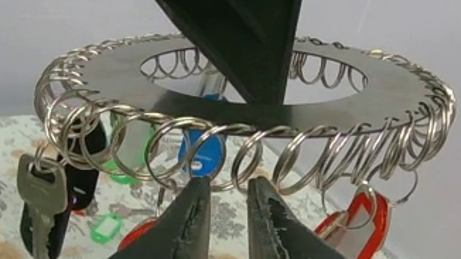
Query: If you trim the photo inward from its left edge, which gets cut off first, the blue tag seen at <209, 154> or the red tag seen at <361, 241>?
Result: the blue tag
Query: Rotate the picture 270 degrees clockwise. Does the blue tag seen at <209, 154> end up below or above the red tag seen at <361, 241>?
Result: below
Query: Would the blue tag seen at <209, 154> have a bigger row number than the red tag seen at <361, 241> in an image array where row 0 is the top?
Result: no
